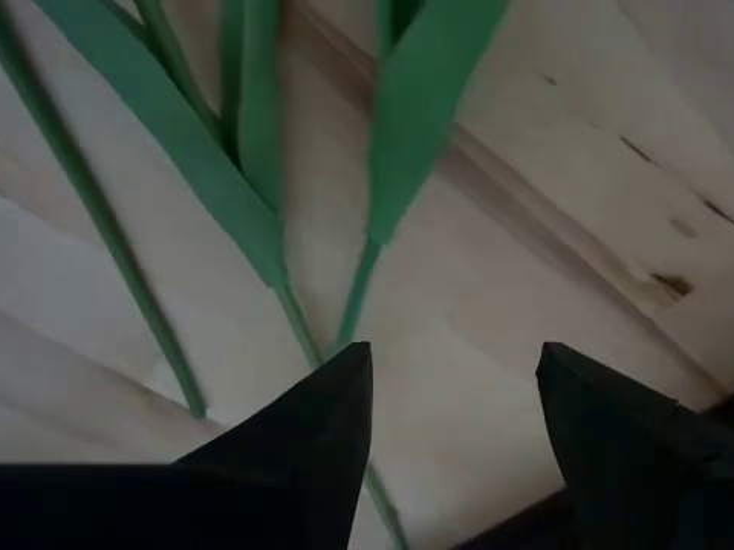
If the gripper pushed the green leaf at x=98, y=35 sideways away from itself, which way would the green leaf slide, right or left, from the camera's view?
Left.

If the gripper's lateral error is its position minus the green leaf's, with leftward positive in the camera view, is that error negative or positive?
Negative.

